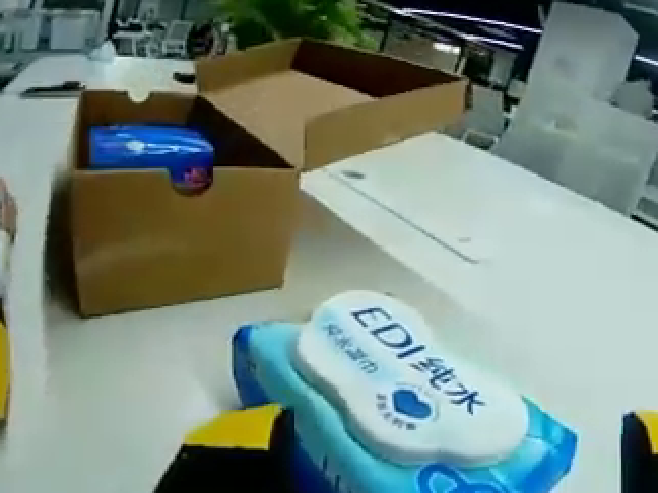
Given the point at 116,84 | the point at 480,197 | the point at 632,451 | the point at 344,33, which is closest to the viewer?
the point at 632,451

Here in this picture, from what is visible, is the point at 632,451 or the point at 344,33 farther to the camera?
the point at 344,33

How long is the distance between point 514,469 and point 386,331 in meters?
0.082

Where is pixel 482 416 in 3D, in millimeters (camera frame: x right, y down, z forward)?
(55, 66, 146)

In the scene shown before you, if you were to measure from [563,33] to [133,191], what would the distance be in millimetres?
5608

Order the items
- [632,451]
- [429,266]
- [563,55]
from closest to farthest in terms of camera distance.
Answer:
[632,451], [429,266], [563,55]

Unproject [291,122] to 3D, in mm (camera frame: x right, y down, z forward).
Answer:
(-35, -104, 355)

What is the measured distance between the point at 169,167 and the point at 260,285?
0.164m

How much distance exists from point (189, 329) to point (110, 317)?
0.055 m

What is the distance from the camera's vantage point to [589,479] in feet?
0.580

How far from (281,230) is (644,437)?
9.77 inches

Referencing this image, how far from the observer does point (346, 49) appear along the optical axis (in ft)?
1.442

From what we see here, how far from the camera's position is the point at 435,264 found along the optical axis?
1.306 feet

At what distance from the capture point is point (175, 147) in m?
0.383

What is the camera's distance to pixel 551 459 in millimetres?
137

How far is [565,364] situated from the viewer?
27.6 cm

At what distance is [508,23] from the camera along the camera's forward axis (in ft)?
14.207

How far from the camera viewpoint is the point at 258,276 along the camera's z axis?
299 mm

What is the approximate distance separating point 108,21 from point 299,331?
2514mm

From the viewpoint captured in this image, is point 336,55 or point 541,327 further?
point 336,55

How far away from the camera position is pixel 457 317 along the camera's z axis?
0.319 metres

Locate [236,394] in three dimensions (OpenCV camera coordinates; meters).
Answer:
(-0.053, 0.078, 0.216)
